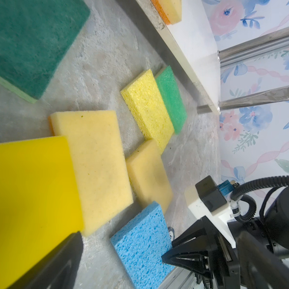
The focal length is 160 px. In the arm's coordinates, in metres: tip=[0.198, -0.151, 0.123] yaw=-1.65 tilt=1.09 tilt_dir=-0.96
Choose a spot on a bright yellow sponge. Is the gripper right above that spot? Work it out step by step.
Bright yellow sponge: at (7, 200)
Where the gripper would land: (74, 219)
Error right in the picture ≈ -0.050 m
Error up in the picture ≈ 0.022 m
Picture right, in the arm's axes = (cos(yaw), sin(yaw)) = (cos(-1.65), sin(-1.65)) = (-0.079, -0.997)
Picture up, in the arm's axes = (-sin(yaw), cos(yaw)) = (0.997, -0.079)
Move = error right × picture right + error up × picture up = -0.050 × (-0.079, -0.997) + 0.022 × (0.997, -0.079) = (0.026, 0.048) m
Target = tip + move = (0.198, -0.151) + (0.026, 0.048) = (0.224, -0.103) m
Length of the move = √(0.026² + 0.048²) = 0.055 m
Lined up (within 0.02 m)? 0.055 ≥ 0.02, so no
